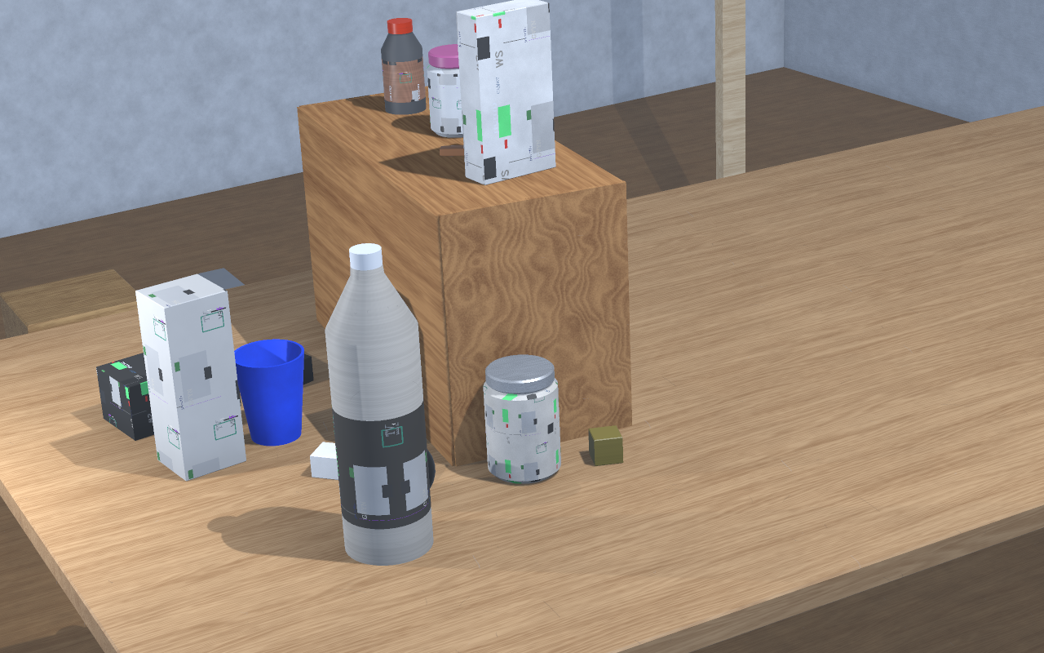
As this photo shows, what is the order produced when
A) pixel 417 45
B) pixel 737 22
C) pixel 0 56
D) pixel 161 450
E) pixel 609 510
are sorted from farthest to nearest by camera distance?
1. pixel 0 56
2. pixel 737 22
3. pixel 417 45
4. pixel 161 450
5. pixel 609 510

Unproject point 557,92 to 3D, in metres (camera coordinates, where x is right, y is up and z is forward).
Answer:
(0.119, 0.784, 6.289)

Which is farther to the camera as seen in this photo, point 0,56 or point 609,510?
point 0,56

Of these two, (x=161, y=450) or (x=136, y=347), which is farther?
(x=136, y=347)

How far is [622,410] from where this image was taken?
2076 millimetres

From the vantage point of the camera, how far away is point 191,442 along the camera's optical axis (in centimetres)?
199.9

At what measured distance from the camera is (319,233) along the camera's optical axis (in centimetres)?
233.3

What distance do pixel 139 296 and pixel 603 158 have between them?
3960 millimetres

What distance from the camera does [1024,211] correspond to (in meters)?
2.69

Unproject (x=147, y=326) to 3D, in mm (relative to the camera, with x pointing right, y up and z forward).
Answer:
(-396, 0, 1983)

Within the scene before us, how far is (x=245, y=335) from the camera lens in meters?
2.38

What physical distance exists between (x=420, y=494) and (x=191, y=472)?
323 mm

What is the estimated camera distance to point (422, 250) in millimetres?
1967

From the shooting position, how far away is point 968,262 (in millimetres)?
2510

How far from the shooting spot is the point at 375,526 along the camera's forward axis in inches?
71.10

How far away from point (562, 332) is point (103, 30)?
3.70 m

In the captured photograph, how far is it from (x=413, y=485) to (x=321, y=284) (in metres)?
0.62
